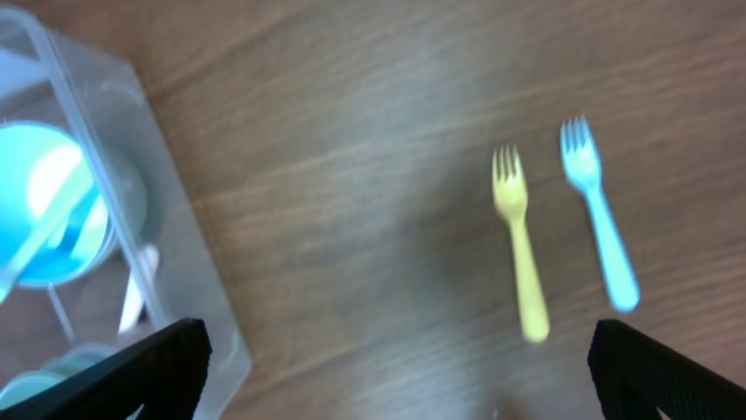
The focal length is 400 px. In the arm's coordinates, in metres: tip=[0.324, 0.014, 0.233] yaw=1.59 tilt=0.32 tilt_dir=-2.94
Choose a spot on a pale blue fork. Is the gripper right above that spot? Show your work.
Pale blue fork: at (579, 151)
Spot straight below the gripper: (412, 205)
Gap right in the picture ≈ 0.130 m
Gap up in the picture ≈ 0.046 m
Picture right, in the arm's axes = (cos(yaw), sin(yaw)) = (cos(1.59), sin(1.59)) = (-0.019, 1.000)
Picture up, in the arm's axes = (-sin(yaw), cos(yaw)) = (-1.000, -0.019)
Move = gap right × picture right + gap up × picture up = 0.130 × (-0.019, 1.000) + 0.046 × (-1.000, -0.019) = (-0.048, 0.129) m
Target = tip + move = (0.324, 0.014) + (-0.048, 0.129) = (0.276, 0.143) m
Length of the move = √((-0.048)² + 0.129²) = 0.138 m
Lined up (within 0.02 m)? 0.138 ≥ 0.02, so no
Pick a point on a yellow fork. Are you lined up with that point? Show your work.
Yellow fork: at (511, 195)
Spot straight below the gripper: (412, 205)
Gap right in the picture ≈ 0.078 m
Gap up in the picture ≈ 0.011 m
Picture right, in the arm's axes = (cos(yaw), sin(yaw)) = (cos(1.59), sin(1.59)) = (-0.019, 1.000)
Picture up, in the arm's axes = (-sin(yaw), cos(yaw)) = (-1.000, -0.019)
Move = gap right × picture right + gap up × picture up = 0.078 × (-0.019, 1.000) + 0.011 × (-1.000, -0.019) = (-0.012, 0.078) m
Target = tip + move = (0.324, 0.014) + (-0.012, 0.078) = (0.312, 0.092) m
Length of the move = √((-0.012)² + 0.078²) = 0.079 m
Lined up (within 0.02 m)? 0.079 ≥ 0.02, so no
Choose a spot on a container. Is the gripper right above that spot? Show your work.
Container: at (70, 87)
Spot straight below the gripper: (412, 205)
Gap right in the picture ≈ -0.217 m
Gap up in the picture ≈ 0.085 m
Picture right, in the arm's axes = (cos(yaw), sin(yaw)) = (cos(1.59), sin(1.59)) = (-0.019, 1.000)
Picture up, in the arm's axes = (-sin(yaw), cos(yaw)) = (-1.000, -0.019)
Move = gap right × picture right + gap up × picture up = -0.217 × (-0.019, 1.000) + 0.085 × (-1.000, -0.019) = (-0.081, -0.219) m
Target = tip + move = (0.324, 0.014) + (-0.081, -0.219) = (0.243, -0.205) m
Length of the move = √((-0.081)² + (-0.219)²) = 0.233 m
Lined up (within 0.02 m)? 0.233 ≥ 0.02, so no
